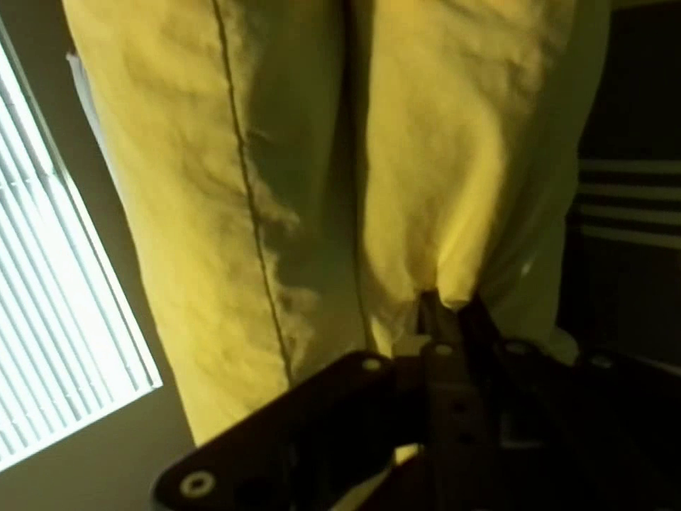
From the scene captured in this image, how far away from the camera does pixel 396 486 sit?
0.283ft

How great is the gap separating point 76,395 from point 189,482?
7.689ft

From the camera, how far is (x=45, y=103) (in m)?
1.847

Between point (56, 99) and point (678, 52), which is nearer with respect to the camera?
point (678, 52)

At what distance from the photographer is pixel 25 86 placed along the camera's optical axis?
1809 mm

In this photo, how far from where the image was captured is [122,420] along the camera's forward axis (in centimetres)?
229.7

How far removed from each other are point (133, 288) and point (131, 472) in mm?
892

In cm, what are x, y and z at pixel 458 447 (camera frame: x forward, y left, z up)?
(8.5, -1.9, -3.2)

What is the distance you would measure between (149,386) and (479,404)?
2.404 m

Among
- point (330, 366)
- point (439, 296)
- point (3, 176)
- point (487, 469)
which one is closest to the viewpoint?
point (487, 469)

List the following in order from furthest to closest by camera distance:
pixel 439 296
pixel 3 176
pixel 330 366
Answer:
pixel 3 176 → pixel 439 296 → pixel 330 366

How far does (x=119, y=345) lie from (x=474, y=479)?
230.9 cm

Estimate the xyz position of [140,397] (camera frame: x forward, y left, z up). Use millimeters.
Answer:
(2288, 864, -618)

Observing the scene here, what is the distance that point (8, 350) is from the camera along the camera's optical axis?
6.377ft

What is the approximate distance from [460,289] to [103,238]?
2.119 meters

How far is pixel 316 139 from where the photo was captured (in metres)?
0.148

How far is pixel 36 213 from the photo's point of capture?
6.221 ft

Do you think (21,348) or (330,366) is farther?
(21,348)

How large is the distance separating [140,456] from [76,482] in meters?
0.263

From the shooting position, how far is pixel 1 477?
2057 millimetres

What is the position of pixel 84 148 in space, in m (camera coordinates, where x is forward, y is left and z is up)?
(1.940, 0.932, 0.390)

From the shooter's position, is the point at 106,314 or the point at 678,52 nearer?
the point at 678,52

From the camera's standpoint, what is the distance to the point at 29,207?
188.0cm
